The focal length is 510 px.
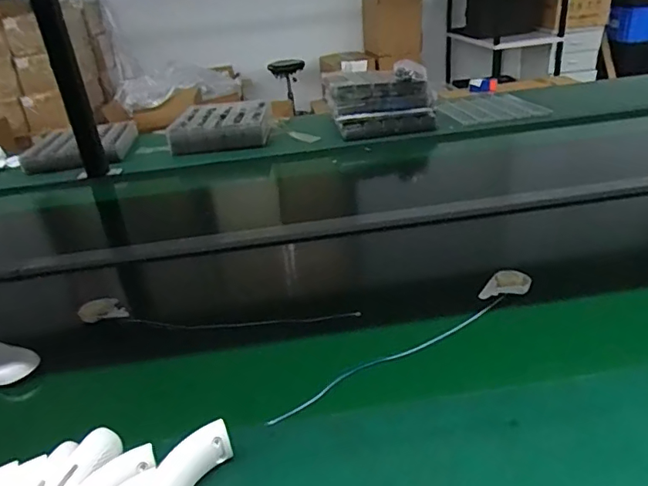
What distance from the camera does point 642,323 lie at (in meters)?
0.578

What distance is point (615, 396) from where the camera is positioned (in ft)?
1.538

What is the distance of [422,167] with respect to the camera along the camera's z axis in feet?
4.662

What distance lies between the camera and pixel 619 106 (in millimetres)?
2062

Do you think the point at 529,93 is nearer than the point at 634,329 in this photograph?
No

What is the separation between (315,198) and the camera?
156.9 cm

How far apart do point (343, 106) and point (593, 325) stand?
980 millimetres

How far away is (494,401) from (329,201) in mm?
1166

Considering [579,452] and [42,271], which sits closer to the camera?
[579,452]

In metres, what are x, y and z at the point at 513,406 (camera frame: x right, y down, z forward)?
(0.176, 0.151, 0.470)

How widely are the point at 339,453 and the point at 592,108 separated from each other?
2.089m

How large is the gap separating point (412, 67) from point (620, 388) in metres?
1.061

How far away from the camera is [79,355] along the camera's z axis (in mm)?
1059

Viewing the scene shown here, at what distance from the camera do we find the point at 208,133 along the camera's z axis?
1.296 m

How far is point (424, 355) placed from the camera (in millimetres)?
554

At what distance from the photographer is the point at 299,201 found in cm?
155.8

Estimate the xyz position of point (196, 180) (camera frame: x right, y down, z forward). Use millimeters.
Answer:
(-345, -168, 1371)

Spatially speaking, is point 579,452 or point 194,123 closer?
point 579,452

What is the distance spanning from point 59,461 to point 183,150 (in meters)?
1.032

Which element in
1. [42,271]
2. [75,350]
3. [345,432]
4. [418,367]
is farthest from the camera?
[75,350]

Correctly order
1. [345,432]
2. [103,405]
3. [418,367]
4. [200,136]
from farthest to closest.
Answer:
[200,136]
[103,405]
[418,367]
[345,432]

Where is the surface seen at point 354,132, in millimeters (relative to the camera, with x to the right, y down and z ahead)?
(81, -293, 1343)

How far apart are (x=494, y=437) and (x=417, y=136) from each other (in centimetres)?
101.0
